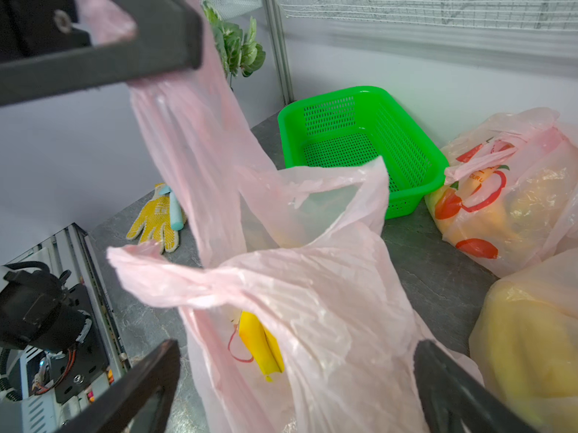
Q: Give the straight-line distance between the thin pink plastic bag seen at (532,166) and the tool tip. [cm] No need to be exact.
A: 40
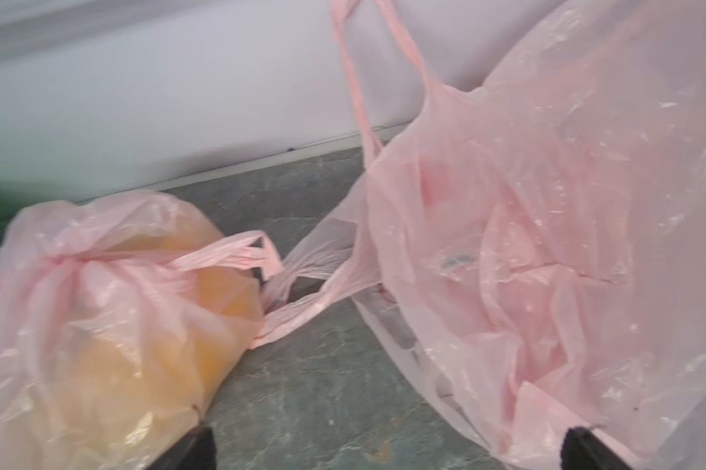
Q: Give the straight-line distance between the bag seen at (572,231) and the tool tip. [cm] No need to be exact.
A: 23
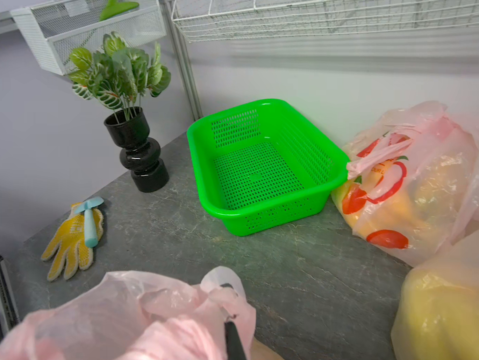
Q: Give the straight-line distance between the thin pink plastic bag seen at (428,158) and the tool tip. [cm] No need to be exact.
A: 38
